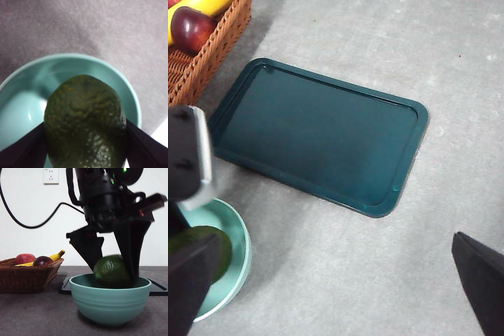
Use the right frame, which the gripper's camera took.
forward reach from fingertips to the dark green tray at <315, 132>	30 cm
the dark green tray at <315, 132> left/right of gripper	left
